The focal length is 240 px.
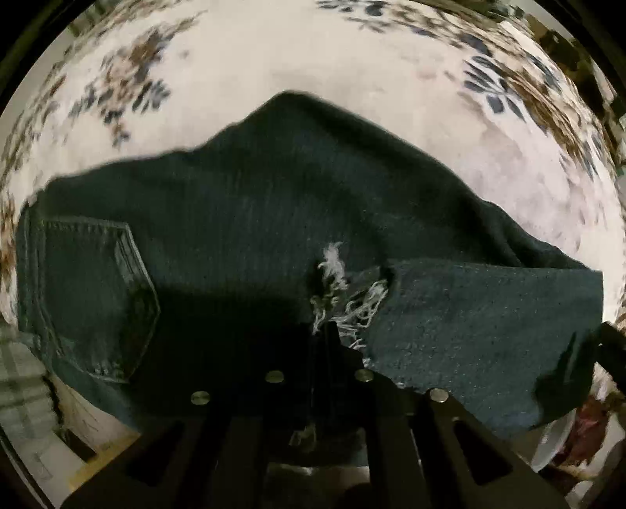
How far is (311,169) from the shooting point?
0.367 feet

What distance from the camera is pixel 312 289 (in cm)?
11.2

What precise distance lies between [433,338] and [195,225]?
137 millimetres

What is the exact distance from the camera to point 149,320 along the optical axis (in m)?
0.111

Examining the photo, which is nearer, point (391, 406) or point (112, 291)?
point (391, 406)

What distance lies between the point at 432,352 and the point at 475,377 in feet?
0.140

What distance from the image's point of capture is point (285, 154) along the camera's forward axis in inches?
4.42

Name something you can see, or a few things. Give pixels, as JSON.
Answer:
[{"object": "white floral blanket", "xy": [352, 58]}, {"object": "back pocket", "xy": [98, 294]}]

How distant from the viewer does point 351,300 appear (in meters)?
0.111

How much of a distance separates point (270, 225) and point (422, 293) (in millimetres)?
81

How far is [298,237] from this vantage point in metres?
0.113

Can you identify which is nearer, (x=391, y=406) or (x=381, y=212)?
(x=391, y=406)

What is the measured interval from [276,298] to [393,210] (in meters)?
0.073

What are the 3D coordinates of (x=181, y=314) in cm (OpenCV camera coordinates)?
(-7.2, 2.6, 11.3)

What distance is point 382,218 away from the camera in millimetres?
115

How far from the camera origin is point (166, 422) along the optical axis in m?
0.051

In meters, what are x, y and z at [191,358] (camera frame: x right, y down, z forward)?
(-0.066, 0.048, 0.108)
